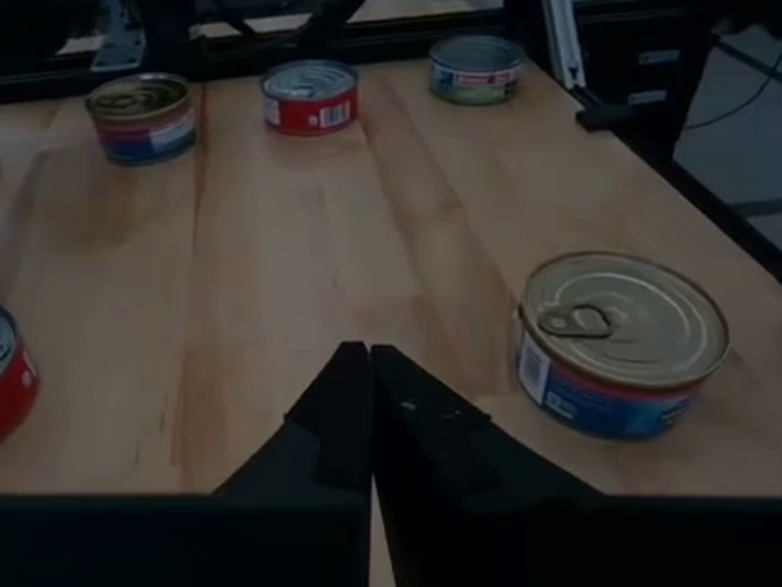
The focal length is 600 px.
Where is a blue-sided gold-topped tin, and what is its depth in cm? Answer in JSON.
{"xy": [621, 340], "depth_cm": 25.8}
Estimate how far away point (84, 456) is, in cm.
27.6
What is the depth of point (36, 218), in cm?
43.2
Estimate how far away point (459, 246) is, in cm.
37.9
